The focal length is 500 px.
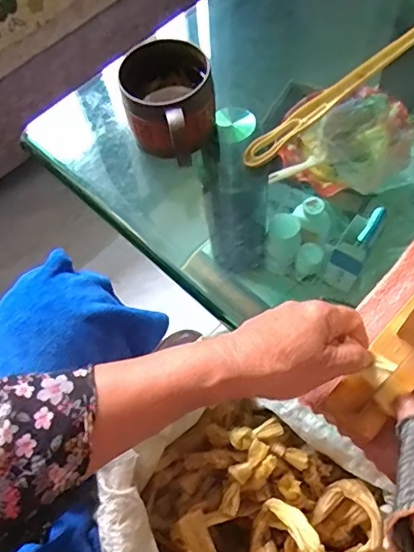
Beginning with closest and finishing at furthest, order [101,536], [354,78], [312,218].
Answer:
[101,536], [354,78], [312,218]

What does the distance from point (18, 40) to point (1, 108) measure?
130 millimetres

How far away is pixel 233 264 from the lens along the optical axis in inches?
31.47

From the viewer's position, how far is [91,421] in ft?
0.942

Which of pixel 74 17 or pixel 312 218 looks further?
pixel 74 17

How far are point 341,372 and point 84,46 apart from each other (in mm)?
898

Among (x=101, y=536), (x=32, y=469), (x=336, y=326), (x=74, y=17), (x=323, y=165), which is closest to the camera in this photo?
(x=32, y=469)

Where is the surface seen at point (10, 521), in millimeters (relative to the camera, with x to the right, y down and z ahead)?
(-109, 136, 270)

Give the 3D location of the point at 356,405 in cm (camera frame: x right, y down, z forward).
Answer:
(11.6, 10.0, 38.0)

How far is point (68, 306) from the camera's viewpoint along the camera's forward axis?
1.400 feet

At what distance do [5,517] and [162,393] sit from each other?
0.353 feet

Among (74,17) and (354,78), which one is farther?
(74,17)

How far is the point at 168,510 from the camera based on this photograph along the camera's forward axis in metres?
0.524

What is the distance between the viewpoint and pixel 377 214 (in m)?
0.664

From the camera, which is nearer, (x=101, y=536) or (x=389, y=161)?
(x=101, y=536)

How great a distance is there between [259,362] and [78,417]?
0.372 feet

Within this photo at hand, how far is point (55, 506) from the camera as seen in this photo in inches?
11.80

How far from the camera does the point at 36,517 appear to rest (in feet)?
0.949

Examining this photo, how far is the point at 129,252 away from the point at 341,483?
633mm

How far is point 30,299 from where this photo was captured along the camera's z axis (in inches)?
16.57

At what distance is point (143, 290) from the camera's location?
993 mm

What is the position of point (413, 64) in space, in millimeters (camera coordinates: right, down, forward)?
(352, -360, 855)

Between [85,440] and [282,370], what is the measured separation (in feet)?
0.415
